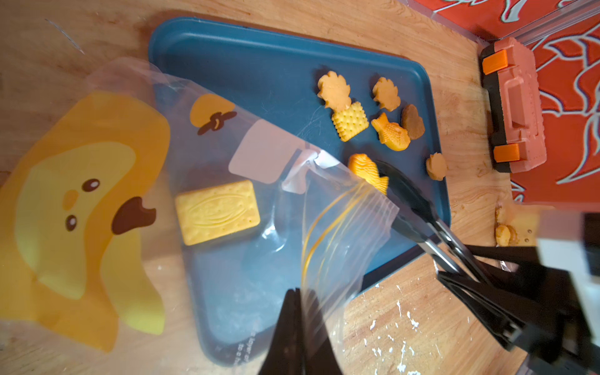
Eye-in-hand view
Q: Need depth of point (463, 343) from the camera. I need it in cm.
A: 36.6 cm
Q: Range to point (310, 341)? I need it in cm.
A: 6.8 cm
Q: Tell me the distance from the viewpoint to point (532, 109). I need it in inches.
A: 19.2 in
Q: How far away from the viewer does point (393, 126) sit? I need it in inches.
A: 11.1 in
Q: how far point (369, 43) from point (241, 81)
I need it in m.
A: 0.205 m
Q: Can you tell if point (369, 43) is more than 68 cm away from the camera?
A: no
